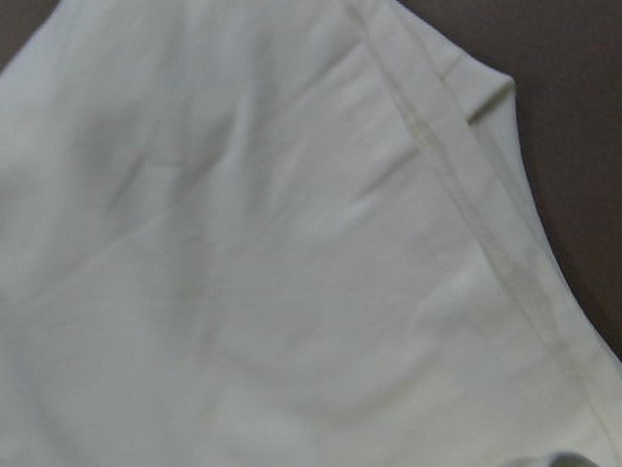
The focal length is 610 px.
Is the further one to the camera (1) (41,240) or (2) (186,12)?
(1) (41,240)

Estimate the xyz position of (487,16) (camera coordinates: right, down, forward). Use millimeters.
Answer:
(69, -85, 239)

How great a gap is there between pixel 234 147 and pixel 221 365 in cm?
9.9

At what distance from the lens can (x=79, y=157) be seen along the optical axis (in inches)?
12.01

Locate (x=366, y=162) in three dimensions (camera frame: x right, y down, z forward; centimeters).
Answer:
(2.3, -3.0, 25.4)

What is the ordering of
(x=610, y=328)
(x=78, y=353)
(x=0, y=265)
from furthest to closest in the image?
(x=0, y=265), (x=78, y=353), (x=610, y=328)

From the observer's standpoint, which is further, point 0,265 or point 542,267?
point 0,265

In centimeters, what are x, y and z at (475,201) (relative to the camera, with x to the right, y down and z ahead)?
(6.6, -1.3, 23.9)

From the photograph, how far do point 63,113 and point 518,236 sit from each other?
0.727 ft

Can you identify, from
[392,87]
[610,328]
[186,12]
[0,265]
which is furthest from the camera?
[0,265]

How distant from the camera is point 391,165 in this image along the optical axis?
251mm

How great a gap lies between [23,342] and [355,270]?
0.181 m

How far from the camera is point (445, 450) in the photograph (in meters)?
0.243

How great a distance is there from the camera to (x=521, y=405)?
231 mm

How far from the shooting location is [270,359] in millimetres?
273

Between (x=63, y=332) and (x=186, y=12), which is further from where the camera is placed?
(x=63, y=332)

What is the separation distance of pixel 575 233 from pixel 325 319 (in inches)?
4.27

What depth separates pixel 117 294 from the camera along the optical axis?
0.299 meters

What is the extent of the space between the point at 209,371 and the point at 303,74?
140 mm

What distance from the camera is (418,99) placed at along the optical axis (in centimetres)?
24.7

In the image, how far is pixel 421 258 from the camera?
246 mm

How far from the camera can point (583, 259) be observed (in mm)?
228

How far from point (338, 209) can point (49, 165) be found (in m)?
0.152
